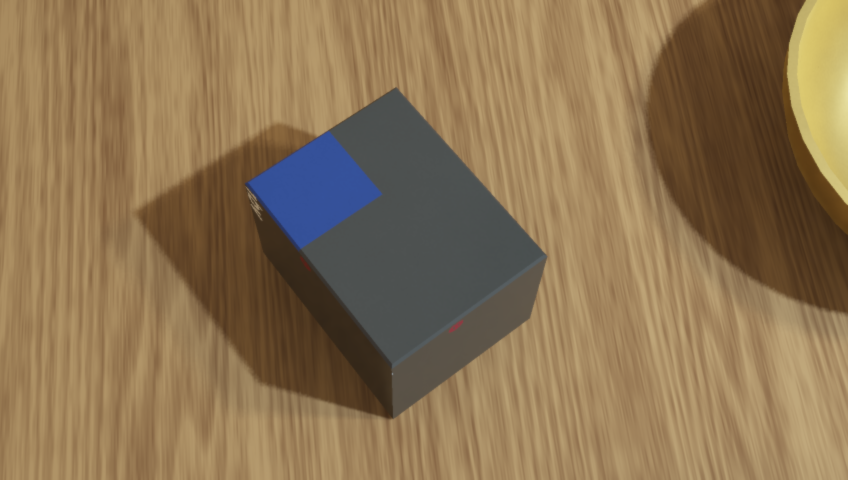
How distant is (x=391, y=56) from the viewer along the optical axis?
38.9 cm

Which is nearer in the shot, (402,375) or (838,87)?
(402,375)

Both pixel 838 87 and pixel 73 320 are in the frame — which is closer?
pixel 73 320

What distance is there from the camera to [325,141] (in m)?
0.318

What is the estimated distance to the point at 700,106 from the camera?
0.382m

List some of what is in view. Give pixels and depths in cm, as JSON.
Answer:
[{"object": "box", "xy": [396, 249], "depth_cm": 30.3}]

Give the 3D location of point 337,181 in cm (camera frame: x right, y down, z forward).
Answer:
(-2.4, -1.7, 31.2)

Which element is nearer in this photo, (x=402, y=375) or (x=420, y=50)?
(x=402, y=375)

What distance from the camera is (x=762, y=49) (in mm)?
393

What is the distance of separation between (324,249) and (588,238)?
99 mm

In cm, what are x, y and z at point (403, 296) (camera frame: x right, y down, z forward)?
(-0.6, 1.5, 29.7)

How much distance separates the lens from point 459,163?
0.315 metres

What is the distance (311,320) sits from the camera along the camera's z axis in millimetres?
346

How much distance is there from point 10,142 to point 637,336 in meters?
0.217

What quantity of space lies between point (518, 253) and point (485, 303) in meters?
0.017

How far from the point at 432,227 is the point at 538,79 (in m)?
0.102

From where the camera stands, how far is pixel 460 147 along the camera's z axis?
373 millimetres

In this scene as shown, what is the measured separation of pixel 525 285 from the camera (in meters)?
0.313
